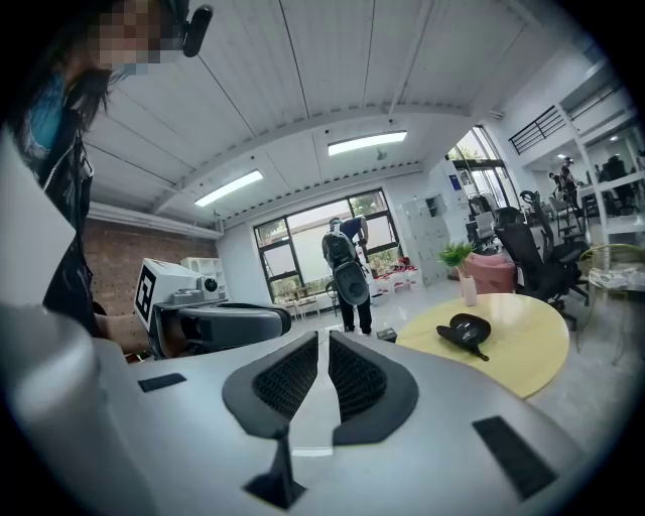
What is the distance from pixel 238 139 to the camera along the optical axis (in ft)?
5.00

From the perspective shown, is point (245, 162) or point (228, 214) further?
point (228, 214)

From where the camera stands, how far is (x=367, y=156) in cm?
267.5

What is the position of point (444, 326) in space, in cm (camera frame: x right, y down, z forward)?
(43.2, 24.4, 43.0)

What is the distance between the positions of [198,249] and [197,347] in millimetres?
4007

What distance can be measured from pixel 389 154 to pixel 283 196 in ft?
8.37

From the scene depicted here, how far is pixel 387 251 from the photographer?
360.9 cm

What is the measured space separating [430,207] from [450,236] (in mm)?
791

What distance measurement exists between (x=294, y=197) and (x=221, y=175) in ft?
5.73

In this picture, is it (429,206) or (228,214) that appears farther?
(228,214)

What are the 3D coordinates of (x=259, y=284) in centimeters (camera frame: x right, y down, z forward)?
(-158.0, 67.9, 360.4)

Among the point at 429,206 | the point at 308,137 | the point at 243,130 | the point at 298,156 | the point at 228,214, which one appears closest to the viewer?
the point at 243,130

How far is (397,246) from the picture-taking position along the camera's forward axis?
3580 millimetres

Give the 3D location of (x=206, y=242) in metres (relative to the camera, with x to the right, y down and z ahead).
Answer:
(-2.951, -0.381, 3.296)

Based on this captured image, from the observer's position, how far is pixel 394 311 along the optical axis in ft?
7.59

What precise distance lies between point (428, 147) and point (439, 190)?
1206 mm

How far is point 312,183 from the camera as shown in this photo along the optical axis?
3281 millimetres

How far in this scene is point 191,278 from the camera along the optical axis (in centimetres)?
15.1

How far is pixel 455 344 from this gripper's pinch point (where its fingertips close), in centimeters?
52.6

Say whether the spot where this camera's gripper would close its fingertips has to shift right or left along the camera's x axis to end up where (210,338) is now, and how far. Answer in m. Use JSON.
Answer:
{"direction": "left", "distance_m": 0.091}

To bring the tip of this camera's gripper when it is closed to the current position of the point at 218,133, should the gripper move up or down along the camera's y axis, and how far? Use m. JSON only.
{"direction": "up", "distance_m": 1.534}

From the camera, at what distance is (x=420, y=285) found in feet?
9.26

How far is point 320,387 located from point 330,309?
6.948ft

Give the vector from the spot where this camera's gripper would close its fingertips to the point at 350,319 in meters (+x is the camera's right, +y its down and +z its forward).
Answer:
(0.360, 0.763, 1.785)

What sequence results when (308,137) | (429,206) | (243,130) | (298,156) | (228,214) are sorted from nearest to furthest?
(243,130) → (308,137) → (298,156) → (429,206) → (228,214)

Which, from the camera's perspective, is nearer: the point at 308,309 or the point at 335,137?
the point at 335,137

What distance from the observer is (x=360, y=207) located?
368.2cm
